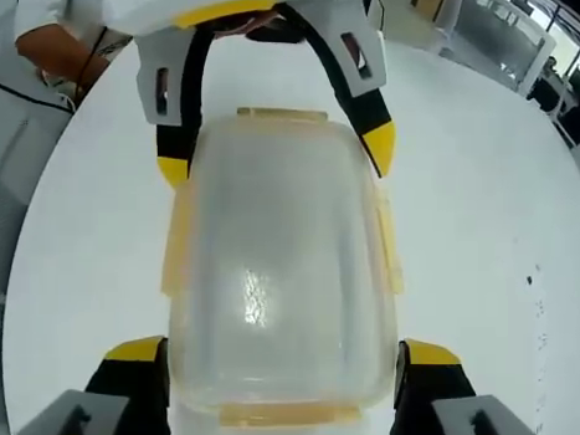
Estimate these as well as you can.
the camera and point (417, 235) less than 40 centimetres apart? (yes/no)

yes

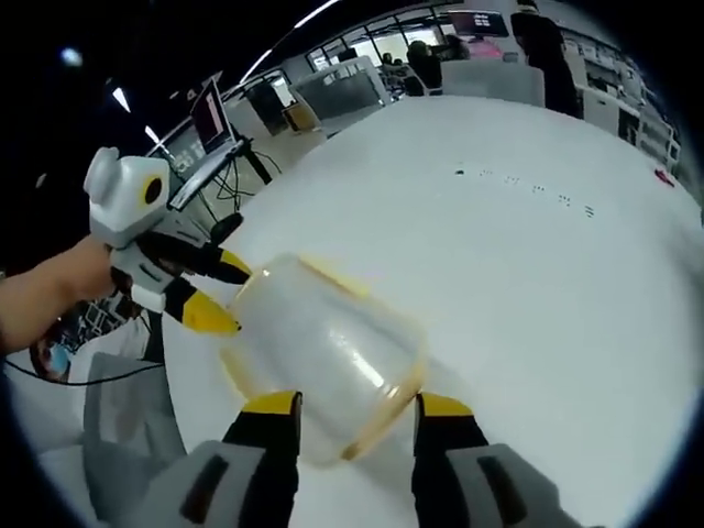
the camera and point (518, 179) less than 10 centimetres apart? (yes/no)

no

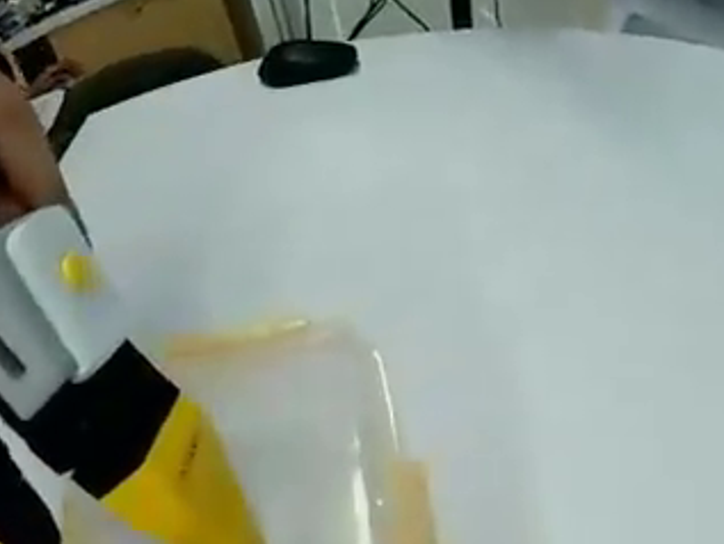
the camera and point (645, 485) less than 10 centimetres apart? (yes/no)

no

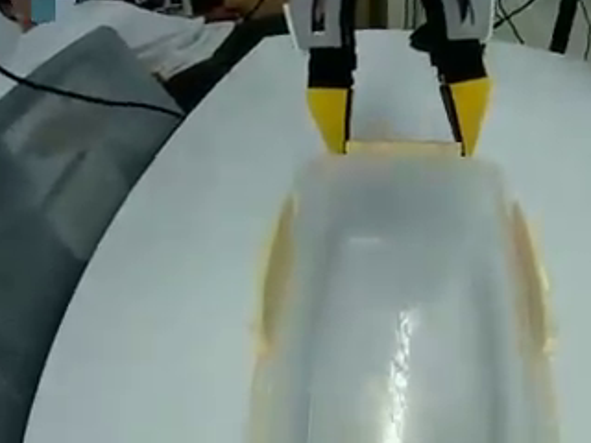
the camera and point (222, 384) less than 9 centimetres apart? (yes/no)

no

